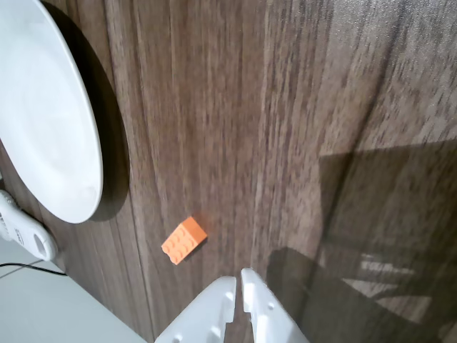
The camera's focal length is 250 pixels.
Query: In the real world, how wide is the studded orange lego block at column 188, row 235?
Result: 16 mm
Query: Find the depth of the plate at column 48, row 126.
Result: 200 mm
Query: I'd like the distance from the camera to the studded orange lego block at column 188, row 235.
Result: 143 mm
